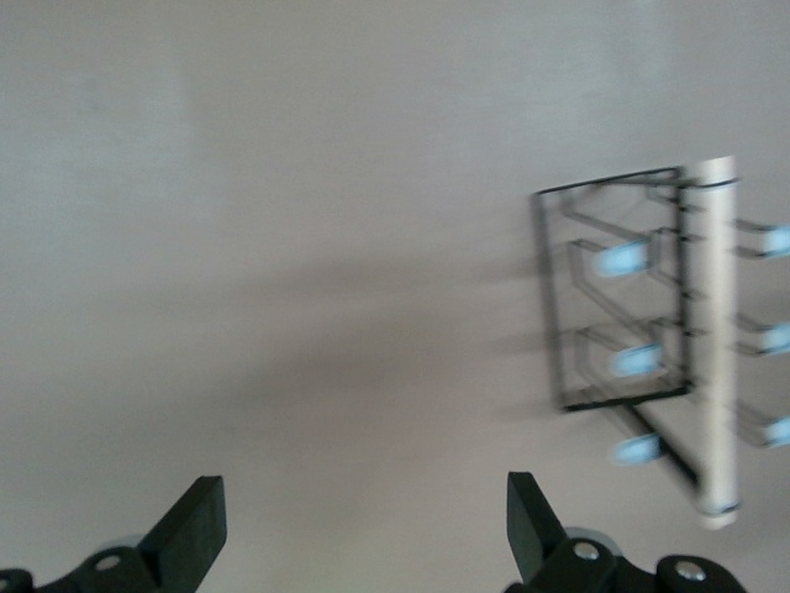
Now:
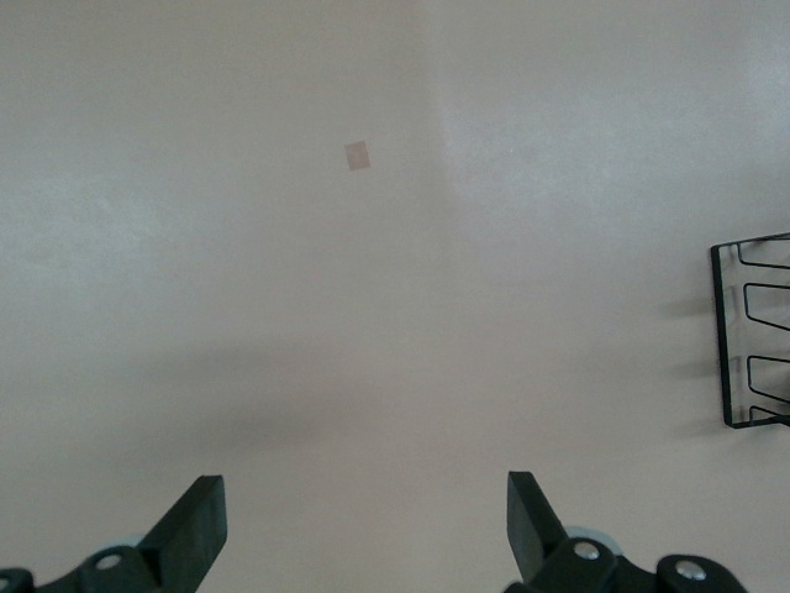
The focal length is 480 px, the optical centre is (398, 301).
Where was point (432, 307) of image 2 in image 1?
[199, 275]
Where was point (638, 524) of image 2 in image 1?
[460, 512]
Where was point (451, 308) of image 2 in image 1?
[220, 276]
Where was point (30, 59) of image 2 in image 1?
out of view
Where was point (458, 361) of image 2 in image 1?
[237, 336]
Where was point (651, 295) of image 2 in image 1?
[459, 257]
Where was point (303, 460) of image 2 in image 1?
[87, 440]
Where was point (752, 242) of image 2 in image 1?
[586, 187]
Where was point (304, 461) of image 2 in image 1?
[89, 442]
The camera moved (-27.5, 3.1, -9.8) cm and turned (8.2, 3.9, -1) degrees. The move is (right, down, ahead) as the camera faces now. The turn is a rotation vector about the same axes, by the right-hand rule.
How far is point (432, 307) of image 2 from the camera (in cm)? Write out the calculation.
In image 1: (199, 275)
Lens distortion: small
Without the rotation = (199, 275) rotated by (-8.2, -3.9, 1) degrees = (159, 340)
Disparity in x = 159 − 432 = -273 px
Pixels from centre = 159 − 398 = -239 px
Depth = (focal length × move right − pixels from centre × move ahead) / disparity = (480 × (-27.5) − (-239) × (-9.8)) / (-273) = (-13200 − 2342.2) / (-273) = -15542.2 / (-273) = 56.9 cm
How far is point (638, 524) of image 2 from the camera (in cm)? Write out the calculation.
In image 1: (460, 512)
Lens distortion: small
Without the rotation = (460, 512) rotated by (-8.2, -3.9, 1) degrees = (426, 599)
Disparity in x = 426 − 638 = -212 px
Pixels from centre = 426 − 398 = 28 px
Depth = (focal length × move right − pixels from centre × move ahead) / disparity = (480 × (-27.5) − 28 × (-9.8)) / (-212) = (-13200 − (-274.4)) / (-212) = -12925.6 / (-212) = 61.0 cm
